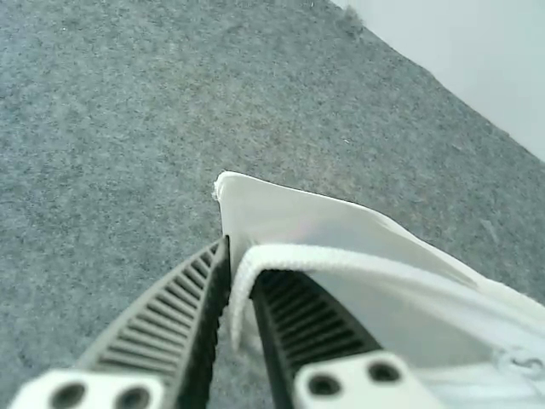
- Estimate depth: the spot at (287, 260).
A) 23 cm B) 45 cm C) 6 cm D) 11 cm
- D
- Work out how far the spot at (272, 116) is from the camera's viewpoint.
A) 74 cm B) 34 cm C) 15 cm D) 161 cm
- B
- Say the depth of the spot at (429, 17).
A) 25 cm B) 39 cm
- B
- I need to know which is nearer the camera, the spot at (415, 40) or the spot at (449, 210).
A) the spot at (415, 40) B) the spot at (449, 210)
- B
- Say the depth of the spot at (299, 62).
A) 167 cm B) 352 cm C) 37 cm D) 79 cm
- C
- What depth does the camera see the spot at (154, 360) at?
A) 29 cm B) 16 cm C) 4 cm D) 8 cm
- D
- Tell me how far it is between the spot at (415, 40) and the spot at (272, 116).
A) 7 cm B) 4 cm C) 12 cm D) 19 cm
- D
